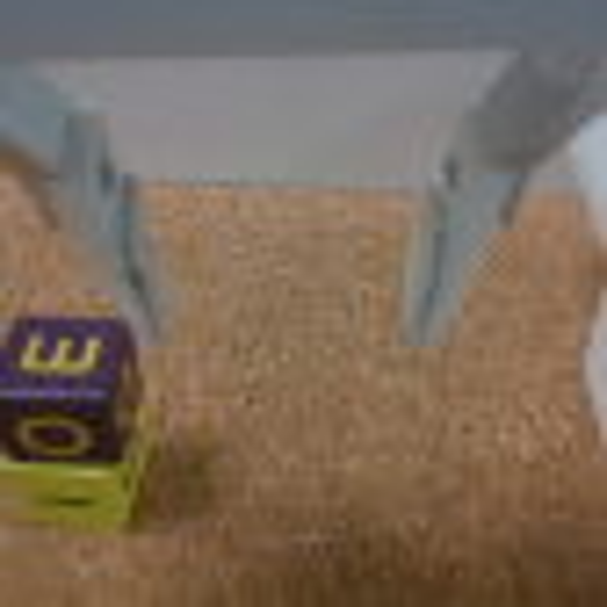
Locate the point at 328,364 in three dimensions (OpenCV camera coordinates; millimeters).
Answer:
(8, 26, 321)

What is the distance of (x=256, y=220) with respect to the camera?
0.39 m

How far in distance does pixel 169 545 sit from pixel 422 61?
9.88 inches

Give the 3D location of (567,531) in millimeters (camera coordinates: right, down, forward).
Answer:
(90, 80, 269)

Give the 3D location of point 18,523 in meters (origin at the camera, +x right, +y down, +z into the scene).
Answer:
(-0.101, 0.076, 0.266)

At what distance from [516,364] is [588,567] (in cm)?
9.0

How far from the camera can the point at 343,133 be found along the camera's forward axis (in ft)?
1.29

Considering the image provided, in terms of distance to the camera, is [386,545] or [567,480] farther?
[567,480]

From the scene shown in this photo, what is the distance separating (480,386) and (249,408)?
96 mm

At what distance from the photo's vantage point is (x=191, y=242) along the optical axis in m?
0.38

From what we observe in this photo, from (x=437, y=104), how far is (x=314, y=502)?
0.698 ft

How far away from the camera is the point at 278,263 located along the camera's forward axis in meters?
0.37

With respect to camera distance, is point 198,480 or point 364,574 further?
point 198,480

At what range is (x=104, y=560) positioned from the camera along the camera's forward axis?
25.7cm

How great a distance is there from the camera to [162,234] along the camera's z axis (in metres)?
0.38

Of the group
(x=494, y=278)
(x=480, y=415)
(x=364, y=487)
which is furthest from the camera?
(x=494, y=278)

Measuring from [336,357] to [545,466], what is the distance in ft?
0.31

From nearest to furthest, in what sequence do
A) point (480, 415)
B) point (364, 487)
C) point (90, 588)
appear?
point (90, 588), point (364, 487), point (480, 415)

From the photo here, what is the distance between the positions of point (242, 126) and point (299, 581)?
235mm

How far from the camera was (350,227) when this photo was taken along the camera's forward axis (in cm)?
38.8

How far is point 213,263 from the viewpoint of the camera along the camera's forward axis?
1.198 feet

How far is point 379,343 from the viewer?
1.086 ft

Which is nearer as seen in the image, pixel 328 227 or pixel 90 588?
pixel 90 588
